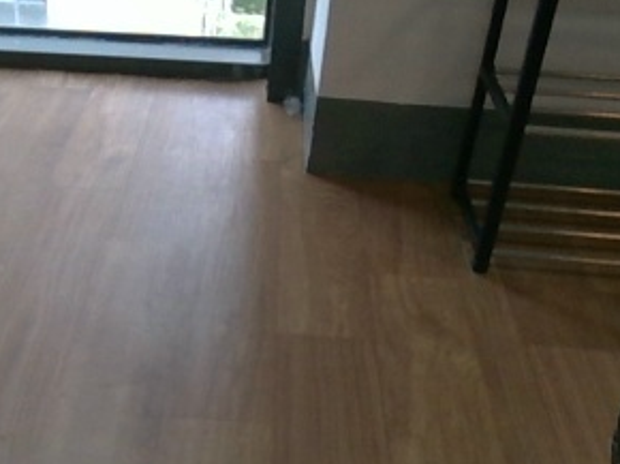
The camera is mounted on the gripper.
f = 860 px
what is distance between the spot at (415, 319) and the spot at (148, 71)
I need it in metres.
0.802 metres
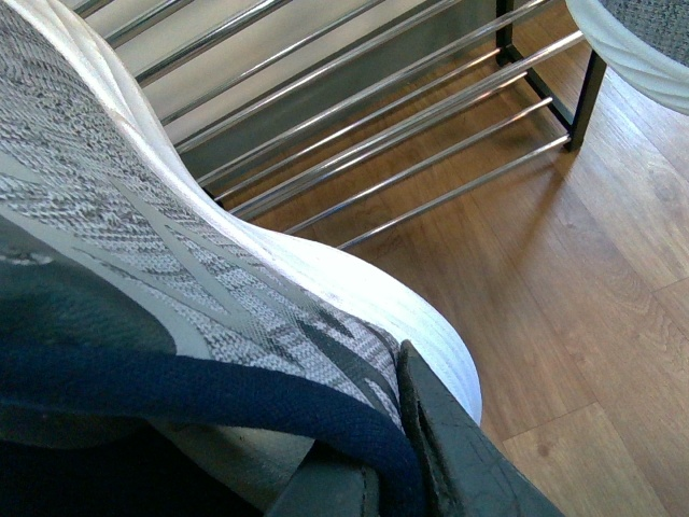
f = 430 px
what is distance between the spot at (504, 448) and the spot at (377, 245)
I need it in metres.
0.296 metres
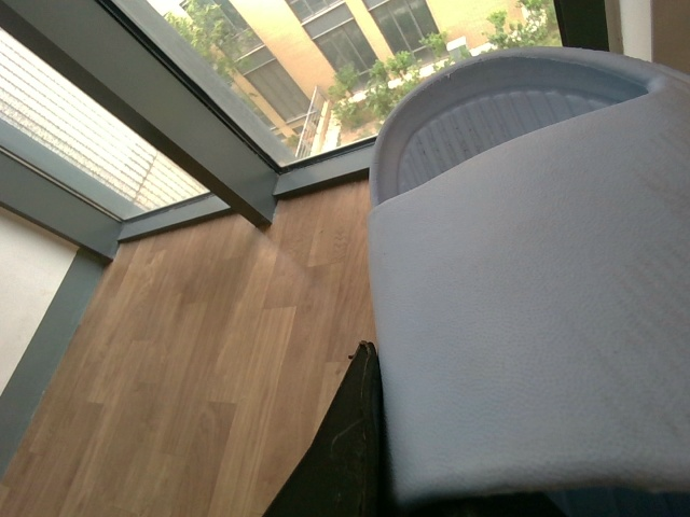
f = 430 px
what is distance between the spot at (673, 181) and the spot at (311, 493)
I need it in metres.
0.076 metres
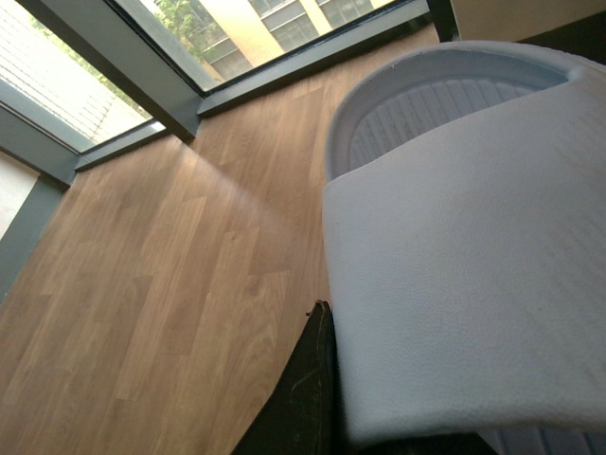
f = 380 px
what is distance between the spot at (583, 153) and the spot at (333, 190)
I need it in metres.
0.057 metres
